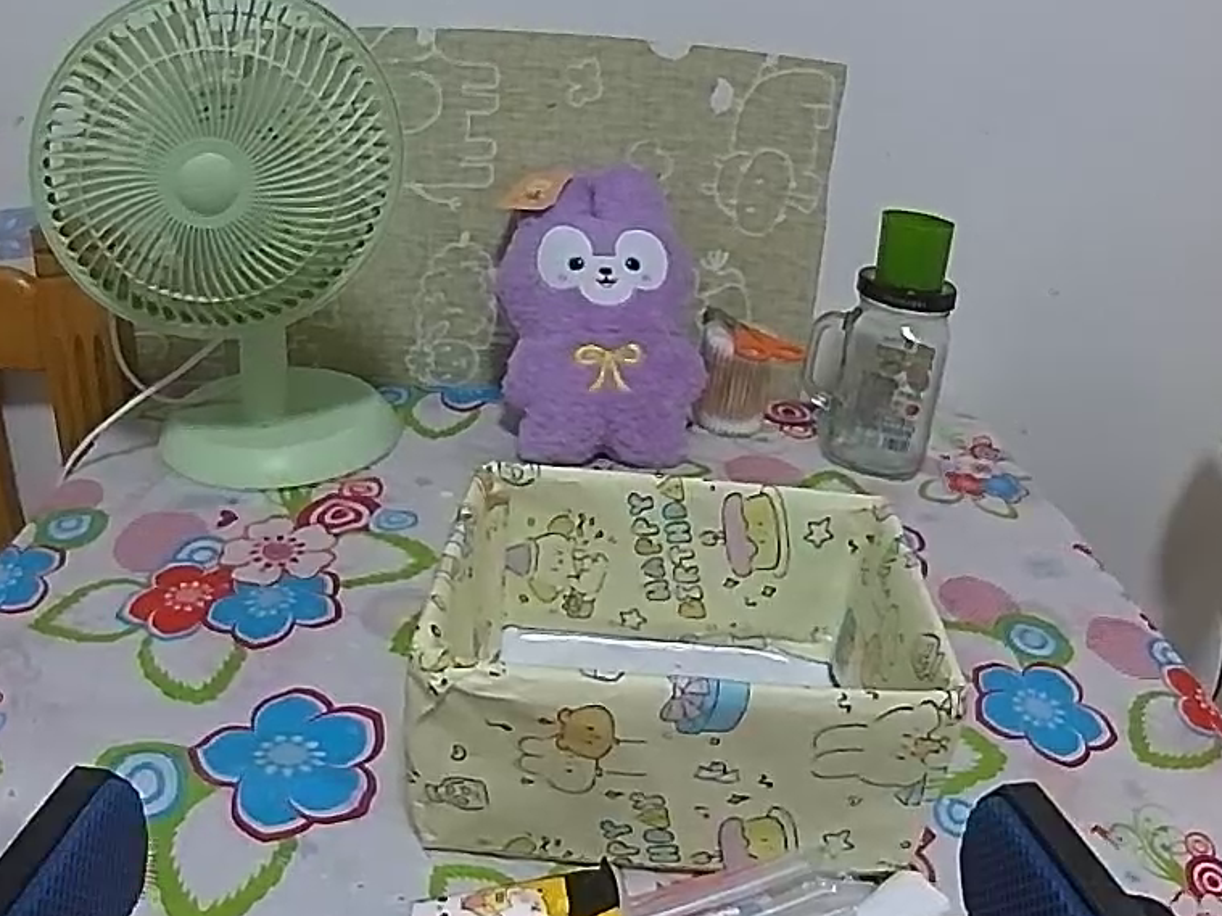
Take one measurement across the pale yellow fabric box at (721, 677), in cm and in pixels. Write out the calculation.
Physical span ≈ 19.1 cm
Endpoints: (409, 649), (962, 699)
Span in pixels = √((962 − 409)² + (699 − 649)²) = 555 px
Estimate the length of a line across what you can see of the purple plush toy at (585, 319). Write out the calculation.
Physical span ≈ 12.3 cm
Endpoints: (513, 324), (690, 313)
Span in pixels = √((690 − 513)² + (324 − 313)²) = 177 px
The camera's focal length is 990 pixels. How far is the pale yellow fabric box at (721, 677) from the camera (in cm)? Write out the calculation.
Distance from the camera = focal length × physical span ÷ span in pixels = 990 × 19.1 ÷ 555 = 34.1 cm
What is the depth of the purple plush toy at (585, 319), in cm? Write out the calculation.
Distance from the camera = focal length × physical span ÷ span in pixels = 990 × 12.3 ÷ 177 = 68.8 cm
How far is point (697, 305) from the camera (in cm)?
77.6
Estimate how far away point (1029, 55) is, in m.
0.68
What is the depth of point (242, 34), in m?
0.47
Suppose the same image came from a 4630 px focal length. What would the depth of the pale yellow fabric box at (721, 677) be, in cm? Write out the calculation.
Distance from the camera = focal length × physical span ÷ span in pixels = 4630 × 19.1 ÷ 555 = 159.3 cm
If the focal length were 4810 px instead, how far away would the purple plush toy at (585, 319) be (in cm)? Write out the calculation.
Distance from the camera = focal length × physical span ÷ span in pixels = 4810 × 12.3 ÷ 177 = 334.3 cm
